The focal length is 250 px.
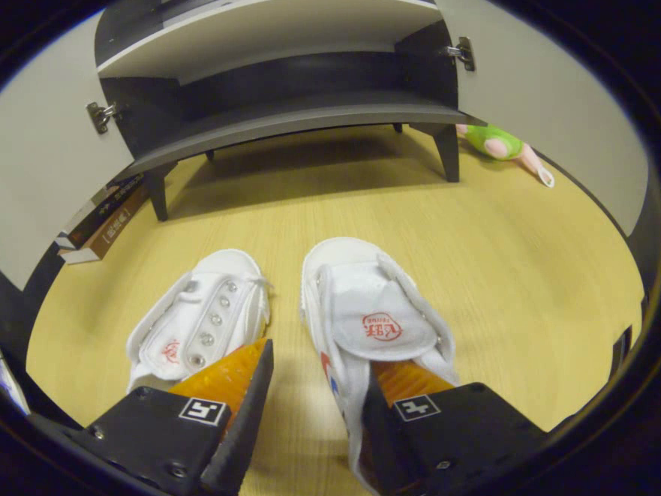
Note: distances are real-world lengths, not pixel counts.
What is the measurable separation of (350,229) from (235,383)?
0.650 ft

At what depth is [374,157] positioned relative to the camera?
0.370 meters

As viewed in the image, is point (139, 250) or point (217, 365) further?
point (139, 250)

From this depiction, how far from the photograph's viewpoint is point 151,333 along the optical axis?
109mm

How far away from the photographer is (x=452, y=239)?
0.226 metres

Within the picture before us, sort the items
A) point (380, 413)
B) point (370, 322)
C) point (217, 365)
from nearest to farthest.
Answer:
point (380, 413)
point (217, 365)
point (370, 322)

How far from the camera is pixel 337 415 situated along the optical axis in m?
0.124

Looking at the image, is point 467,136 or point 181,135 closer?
point 181,135

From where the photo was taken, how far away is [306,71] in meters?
0.362

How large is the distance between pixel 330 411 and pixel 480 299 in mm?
155

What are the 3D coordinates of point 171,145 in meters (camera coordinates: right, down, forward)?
(-0.195, -0.148, 0.227)

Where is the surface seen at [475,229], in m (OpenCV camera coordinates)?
(0.163, -0.023, 0.233)

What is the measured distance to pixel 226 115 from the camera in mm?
313

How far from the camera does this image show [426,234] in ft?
0.771

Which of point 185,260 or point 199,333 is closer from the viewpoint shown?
point 199,333

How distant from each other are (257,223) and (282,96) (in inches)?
13.91

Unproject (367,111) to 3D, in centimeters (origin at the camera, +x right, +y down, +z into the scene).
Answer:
(4.3, -16.1, 21.3)

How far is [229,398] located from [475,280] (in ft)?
0.692

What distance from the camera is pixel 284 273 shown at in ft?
0.708

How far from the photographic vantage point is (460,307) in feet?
0.569

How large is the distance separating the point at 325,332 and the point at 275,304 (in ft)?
0.267

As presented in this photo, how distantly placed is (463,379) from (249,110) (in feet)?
1.495

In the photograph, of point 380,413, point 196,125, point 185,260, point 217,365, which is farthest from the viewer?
point 196,125
